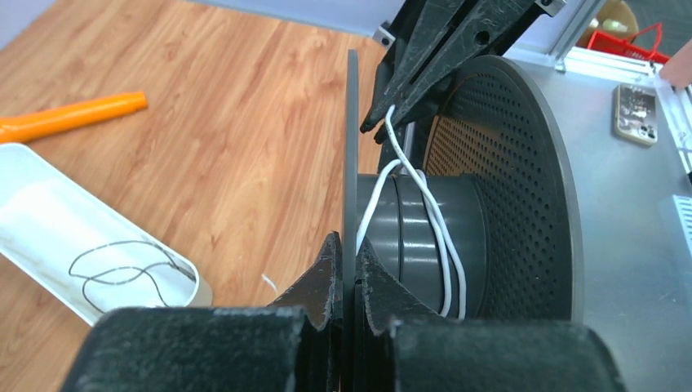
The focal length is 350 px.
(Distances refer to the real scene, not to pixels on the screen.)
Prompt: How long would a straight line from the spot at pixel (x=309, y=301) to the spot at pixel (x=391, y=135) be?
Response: 13.2 cm

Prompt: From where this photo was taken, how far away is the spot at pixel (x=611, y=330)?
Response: 47.3 cm

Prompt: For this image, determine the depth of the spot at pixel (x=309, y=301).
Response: 8.0 cm

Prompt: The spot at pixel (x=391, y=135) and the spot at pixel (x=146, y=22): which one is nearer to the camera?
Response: the spot at pixel (x=391, y=135)

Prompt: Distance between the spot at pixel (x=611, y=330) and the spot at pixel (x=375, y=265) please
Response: 52.7 cm

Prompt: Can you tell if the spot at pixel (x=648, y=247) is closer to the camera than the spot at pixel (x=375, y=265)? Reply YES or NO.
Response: NO

